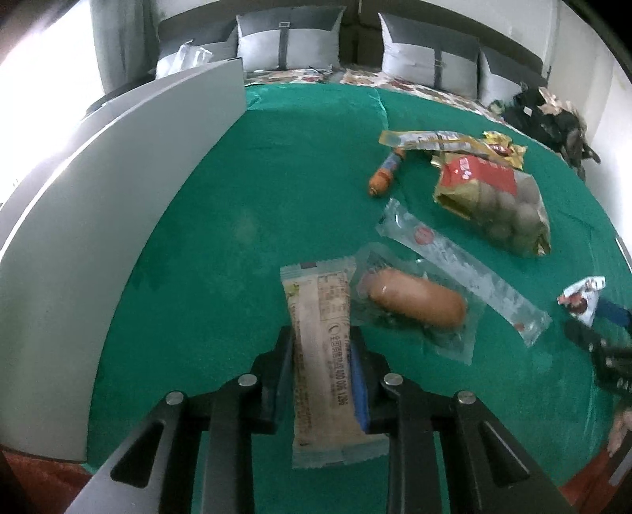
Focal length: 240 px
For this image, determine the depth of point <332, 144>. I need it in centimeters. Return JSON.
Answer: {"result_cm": 24.9}
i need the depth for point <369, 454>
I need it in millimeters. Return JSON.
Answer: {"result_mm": 88}
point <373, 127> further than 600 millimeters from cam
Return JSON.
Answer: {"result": false}
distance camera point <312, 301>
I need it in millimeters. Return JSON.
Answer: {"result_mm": 121}
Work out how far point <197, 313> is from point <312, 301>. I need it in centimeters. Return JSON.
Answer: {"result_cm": 7.2}
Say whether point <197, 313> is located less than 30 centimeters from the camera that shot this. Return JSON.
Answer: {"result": true}
